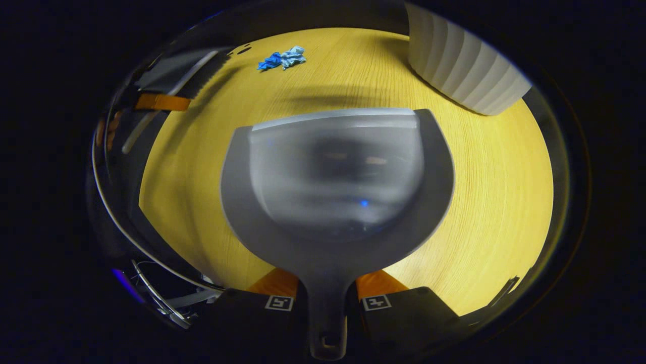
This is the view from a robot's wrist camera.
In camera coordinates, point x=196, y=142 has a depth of 20 cm.
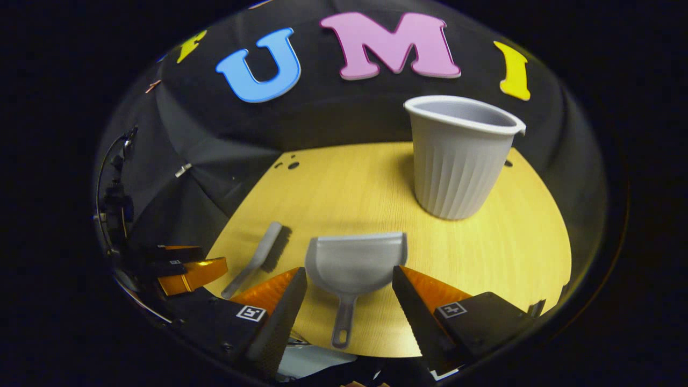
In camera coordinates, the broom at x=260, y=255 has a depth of 31 cm.
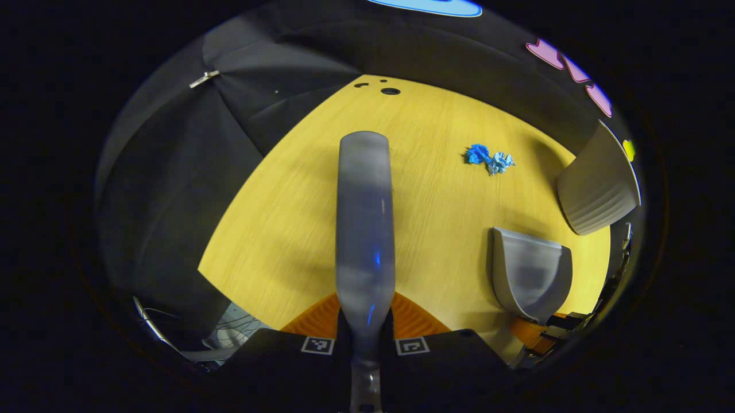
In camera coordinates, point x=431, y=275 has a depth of 22 cm.
